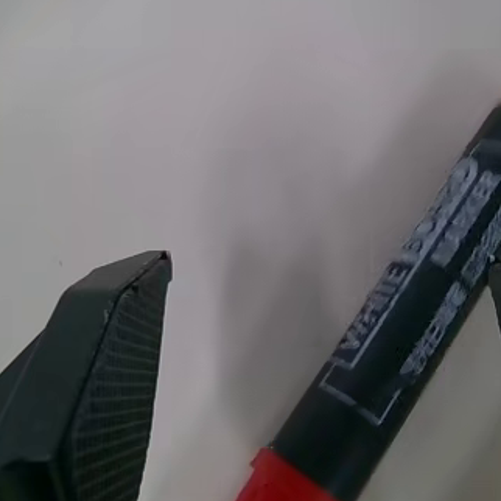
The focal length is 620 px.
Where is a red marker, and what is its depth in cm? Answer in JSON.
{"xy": [417, 324], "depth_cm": 11.6}
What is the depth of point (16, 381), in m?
0.065
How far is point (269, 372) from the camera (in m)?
0.129
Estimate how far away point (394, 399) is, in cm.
11.3
